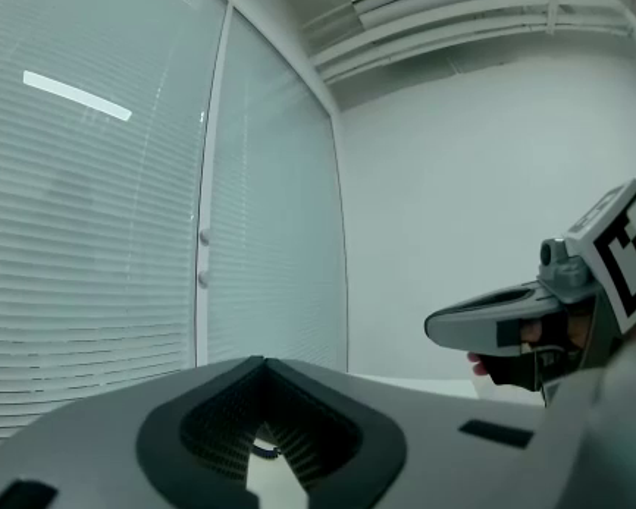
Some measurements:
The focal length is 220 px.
(1) What's the distance to the spot at pixel (294, 85) from the camera position, in cm? Tell me briefly.
Solution: About 108.5 centimeters.
(2) Does the spot at pixel (187, 188) lie farther from the camera than the spot at pixel (307, 226)? Reply YES or NO.
Solution: NO
(3) What's the z-distance of the spot at pixel (448, 363) from the camera, in cm? Tell me briefly.
Solution: It's roughly 112.6 centimeters from the lens.
(4) Camera distance of the spot at pixel (366, 308), in cm? Tell me briefly.
Solution: Maybe 132.0 centimeters.
(5) From this vantage point, how far off is the spot at pixel (444, 159), in cm? Tell me briefly.
Solution: Depth: 133.7 centimeters.
(6) what depth is the spot at pixel (442, 228) at
(in cm) Tell me briefly.
Solution: Close to 127.7 centimeters.
